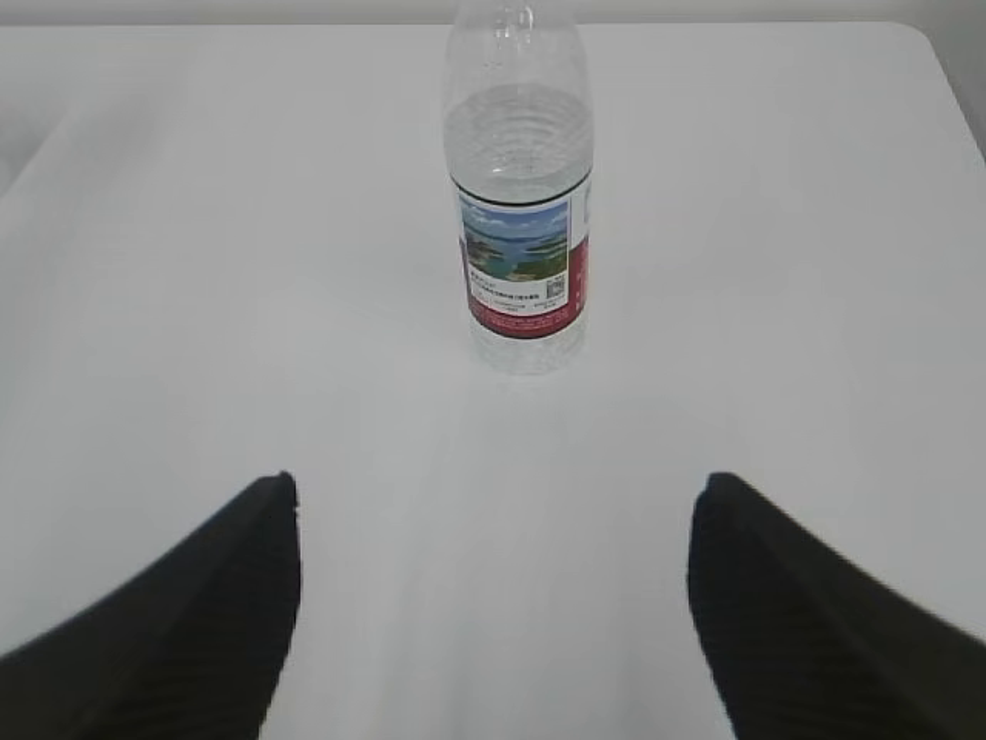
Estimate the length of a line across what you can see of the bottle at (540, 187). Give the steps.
True size ≈ 5.8 cm
Endpoints: (453, 187), (590, 187)
Size in the image = 590 - 453 = 137 px
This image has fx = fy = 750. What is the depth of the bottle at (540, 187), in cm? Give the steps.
Depth = focal length × true size / size in the image = 750 × 5.8 / 137 = 31.8 cm
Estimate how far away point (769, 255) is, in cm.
45.0
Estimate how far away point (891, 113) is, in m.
0.522
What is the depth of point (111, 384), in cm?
41.7
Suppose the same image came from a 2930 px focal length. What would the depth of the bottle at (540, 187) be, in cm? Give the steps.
Depth = focal length × true size / size in the image = 2930 × 5.8 / 137 = 124.0 cm
